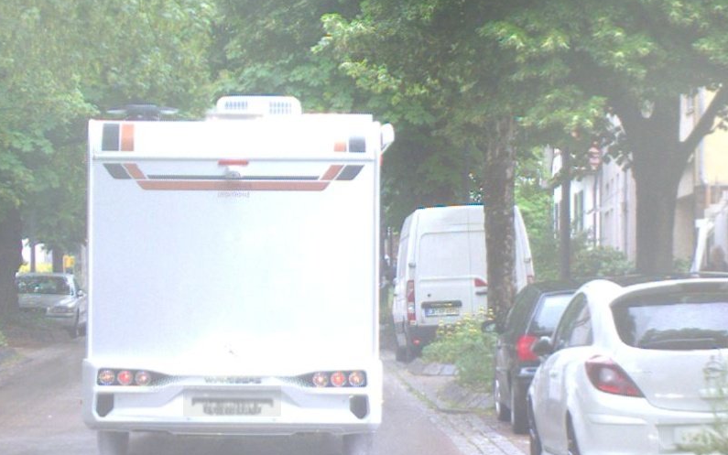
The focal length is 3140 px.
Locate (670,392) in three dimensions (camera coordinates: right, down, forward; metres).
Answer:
(1.87, 1.00, 19.15)

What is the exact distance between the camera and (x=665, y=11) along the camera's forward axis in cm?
3101

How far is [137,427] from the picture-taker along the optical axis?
23.0 metres

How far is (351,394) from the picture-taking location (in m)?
22.9

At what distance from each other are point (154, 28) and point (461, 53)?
10.3 meters

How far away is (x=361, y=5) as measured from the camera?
1324 inches

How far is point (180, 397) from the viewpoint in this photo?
22954mm

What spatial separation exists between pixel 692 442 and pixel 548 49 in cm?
1207

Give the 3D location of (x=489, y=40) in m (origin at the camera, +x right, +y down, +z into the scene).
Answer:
(1.28, -1.90, 32.25)

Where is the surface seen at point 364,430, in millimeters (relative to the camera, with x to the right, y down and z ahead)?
(2, 1477, 22980)

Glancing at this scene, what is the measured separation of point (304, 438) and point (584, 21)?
9.00 meters

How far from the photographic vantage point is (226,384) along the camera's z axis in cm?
2299

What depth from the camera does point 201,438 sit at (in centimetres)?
2308

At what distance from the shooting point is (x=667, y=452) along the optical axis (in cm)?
1906

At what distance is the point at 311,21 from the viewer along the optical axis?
33758 millimetres
